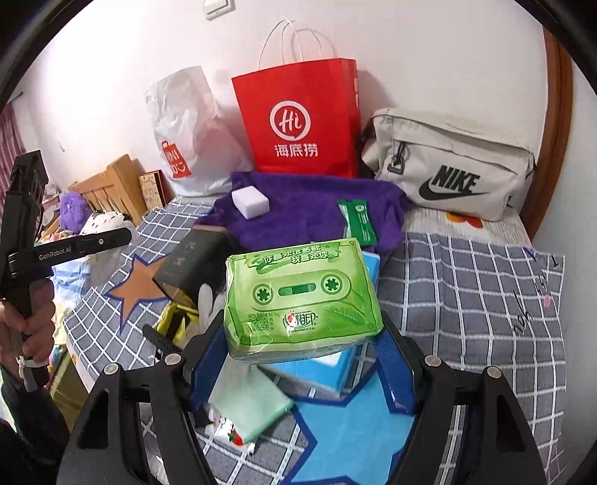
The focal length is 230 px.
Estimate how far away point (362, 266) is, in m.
0.109
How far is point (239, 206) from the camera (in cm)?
43.2
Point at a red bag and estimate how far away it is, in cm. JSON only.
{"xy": [299, 110], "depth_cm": 36.8}
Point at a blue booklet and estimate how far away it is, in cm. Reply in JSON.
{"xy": [326, 372], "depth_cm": 17.7}
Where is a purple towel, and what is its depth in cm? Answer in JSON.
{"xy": [303, 214], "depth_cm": 41.7}
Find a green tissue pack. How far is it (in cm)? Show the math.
Pixel: (297, 302)
Edges: (224, 313), (374, 291)
Apparent span = √((374 - 224)² + (313 - 291)²) = 152 px
Physical span ≈ 7.1 cm
Distance = focal length × physical span / apparent span = 230 × 7.1 / 152 = 10.7 cm
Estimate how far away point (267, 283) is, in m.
0.107
